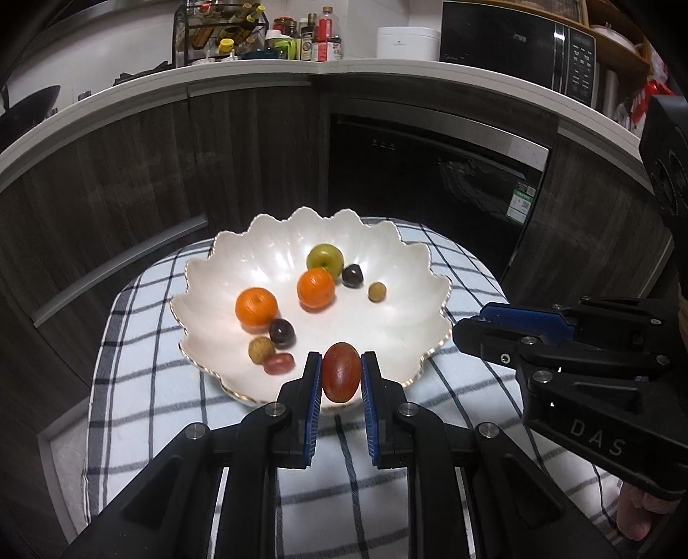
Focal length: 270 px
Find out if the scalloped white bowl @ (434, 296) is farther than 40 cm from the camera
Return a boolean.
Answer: false
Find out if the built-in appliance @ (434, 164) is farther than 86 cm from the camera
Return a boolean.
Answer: false
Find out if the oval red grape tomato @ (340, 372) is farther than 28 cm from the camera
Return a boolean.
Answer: false
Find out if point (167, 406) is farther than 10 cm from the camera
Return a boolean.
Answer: true
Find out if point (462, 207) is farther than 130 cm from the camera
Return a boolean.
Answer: false
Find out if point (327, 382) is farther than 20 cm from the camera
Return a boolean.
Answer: false
